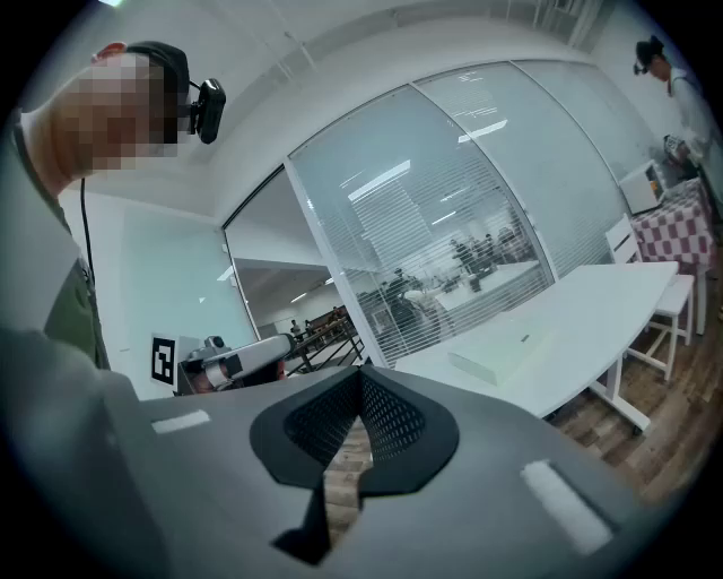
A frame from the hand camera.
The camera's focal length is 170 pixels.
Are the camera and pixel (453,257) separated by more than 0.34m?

yep

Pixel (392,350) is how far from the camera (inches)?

approx. 36.3in

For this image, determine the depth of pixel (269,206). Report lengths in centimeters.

approx. 137.1cm

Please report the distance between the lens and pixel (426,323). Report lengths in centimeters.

approx. 87.2cm

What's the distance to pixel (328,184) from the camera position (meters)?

approx. 1.002m

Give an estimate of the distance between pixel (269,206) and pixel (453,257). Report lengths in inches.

approx. 60.7in

